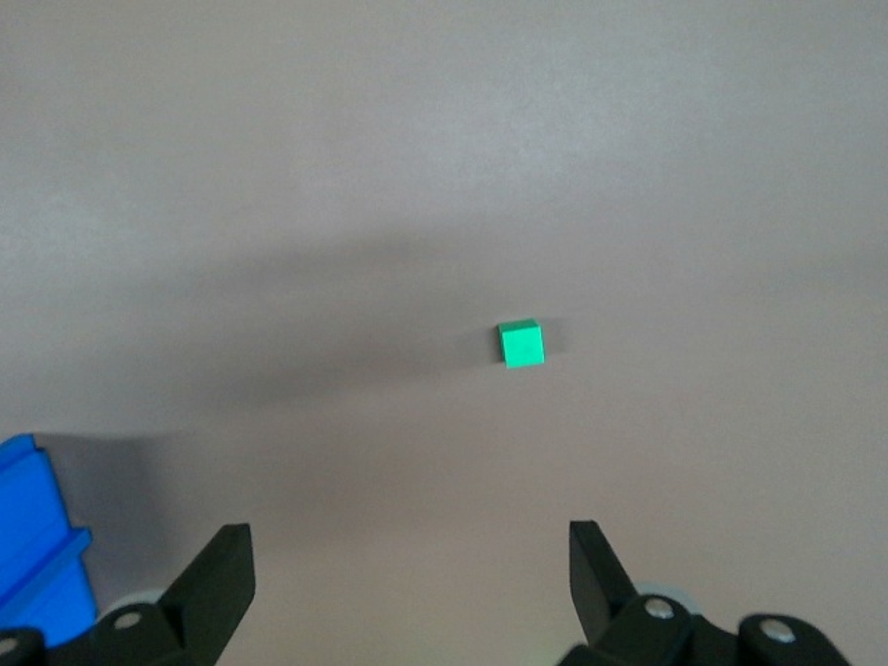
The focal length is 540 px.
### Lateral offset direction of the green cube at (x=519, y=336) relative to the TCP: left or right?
Right

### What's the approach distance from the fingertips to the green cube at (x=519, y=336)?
Approximately 336 mm

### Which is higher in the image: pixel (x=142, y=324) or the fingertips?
Pixel (x=142, y=324)

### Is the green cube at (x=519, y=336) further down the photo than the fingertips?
No

